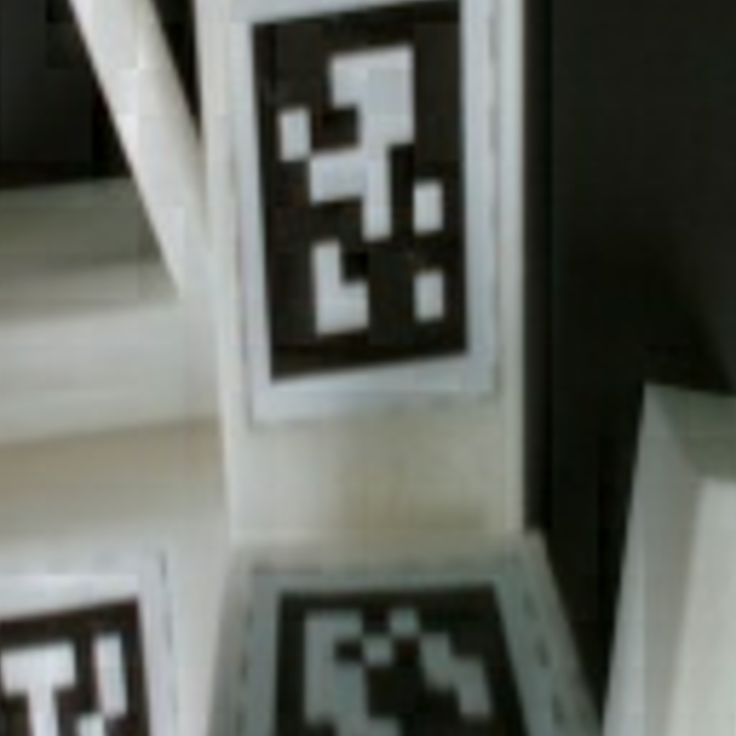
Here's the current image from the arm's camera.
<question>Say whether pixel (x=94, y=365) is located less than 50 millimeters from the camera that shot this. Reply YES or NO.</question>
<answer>NO</answer>
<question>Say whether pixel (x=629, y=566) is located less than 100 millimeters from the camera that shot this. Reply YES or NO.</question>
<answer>NO</answer>
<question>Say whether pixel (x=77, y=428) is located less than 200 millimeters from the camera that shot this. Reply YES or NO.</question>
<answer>YES</answer>
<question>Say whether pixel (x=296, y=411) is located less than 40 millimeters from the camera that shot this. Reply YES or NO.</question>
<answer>NO</answer>
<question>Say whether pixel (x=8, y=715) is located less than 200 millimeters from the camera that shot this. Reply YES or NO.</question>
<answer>YES</answer>
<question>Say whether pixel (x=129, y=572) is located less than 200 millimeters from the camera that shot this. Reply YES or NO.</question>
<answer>YES</answer>
